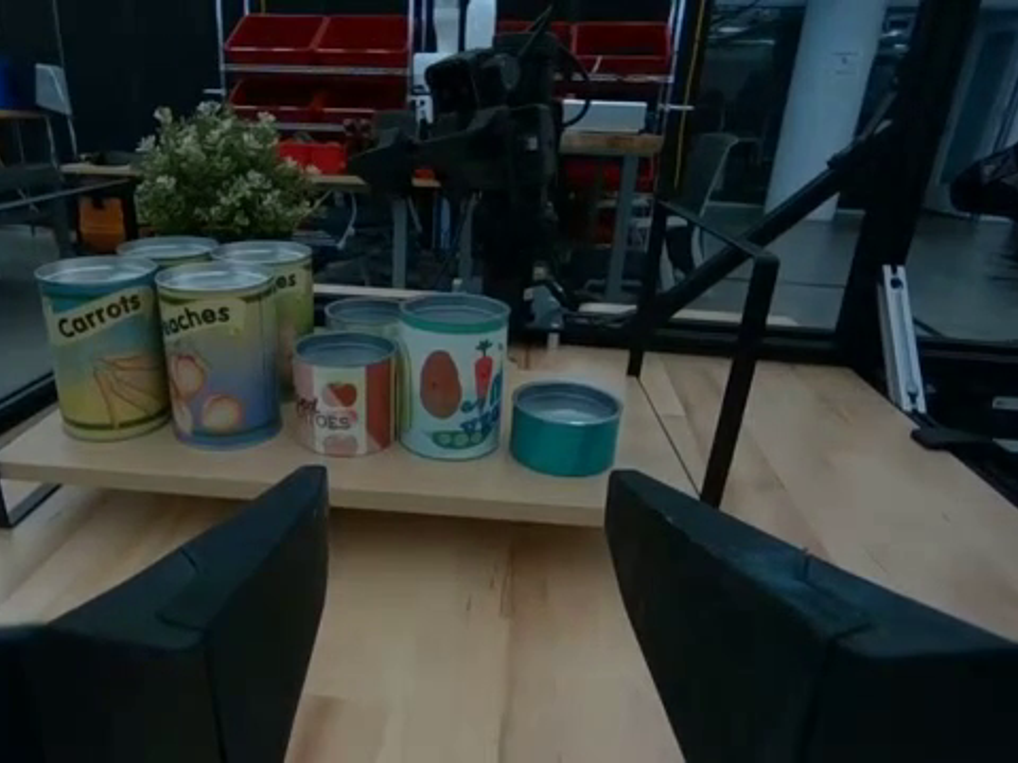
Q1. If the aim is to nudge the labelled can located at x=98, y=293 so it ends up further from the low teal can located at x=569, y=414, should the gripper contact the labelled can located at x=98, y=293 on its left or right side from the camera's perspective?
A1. right

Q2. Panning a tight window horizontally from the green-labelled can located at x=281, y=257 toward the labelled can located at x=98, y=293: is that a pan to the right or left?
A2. left

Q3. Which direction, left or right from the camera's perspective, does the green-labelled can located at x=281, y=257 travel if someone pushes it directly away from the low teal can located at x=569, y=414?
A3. left

